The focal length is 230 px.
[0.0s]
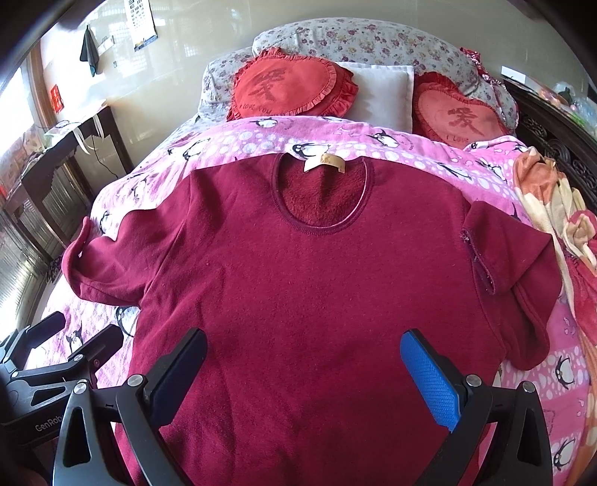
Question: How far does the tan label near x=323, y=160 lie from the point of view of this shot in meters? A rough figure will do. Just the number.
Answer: 0.23

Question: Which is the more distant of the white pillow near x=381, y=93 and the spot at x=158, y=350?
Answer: white pillow near x=381, y=93

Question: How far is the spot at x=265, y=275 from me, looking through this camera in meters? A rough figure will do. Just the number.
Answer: 0.21

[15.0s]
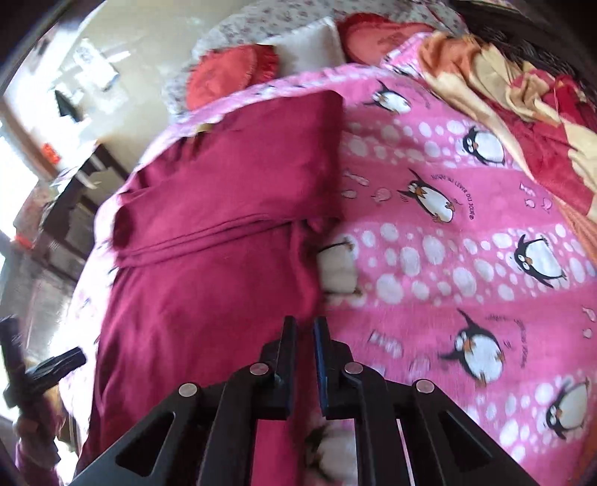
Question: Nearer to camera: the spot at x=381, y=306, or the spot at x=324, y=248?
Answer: spot at x=381, y=306

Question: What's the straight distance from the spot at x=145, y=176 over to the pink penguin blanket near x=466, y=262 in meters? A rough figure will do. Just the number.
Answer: 0.47

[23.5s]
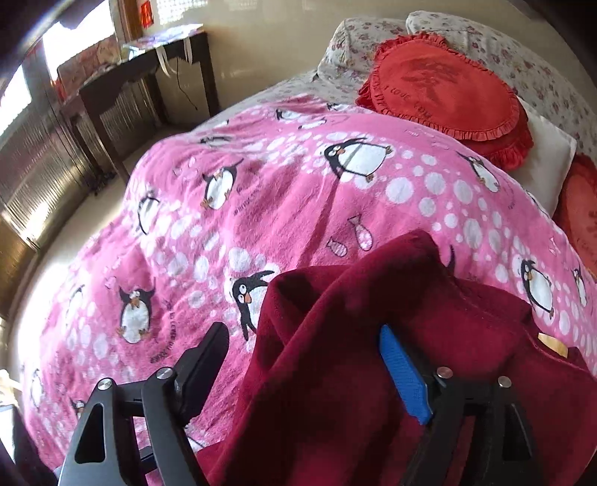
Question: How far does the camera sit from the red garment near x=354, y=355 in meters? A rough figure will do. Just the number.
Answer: 0.10

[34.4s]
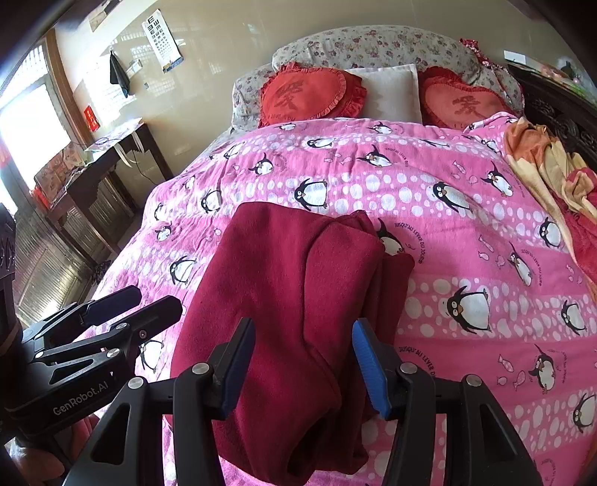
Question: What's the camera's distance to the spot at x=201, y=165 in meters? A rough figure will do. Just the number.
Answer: 0.59

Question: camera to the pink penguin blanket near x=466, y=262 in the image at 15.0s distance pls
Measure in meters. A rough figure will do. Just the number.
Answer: 0.15

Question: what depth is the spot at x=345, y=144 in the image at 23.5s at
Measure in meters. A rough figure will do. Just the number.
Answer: 0.17

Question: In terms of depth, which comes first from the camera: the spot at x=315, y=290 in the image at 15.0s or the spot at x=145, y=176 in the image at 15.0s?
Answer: spot at x=315, y=290 in the image at 15.0s

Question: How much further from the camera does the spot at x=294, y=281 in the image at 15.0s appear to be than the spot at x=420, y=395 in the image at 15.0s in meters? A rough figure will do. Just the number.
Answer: 0.11

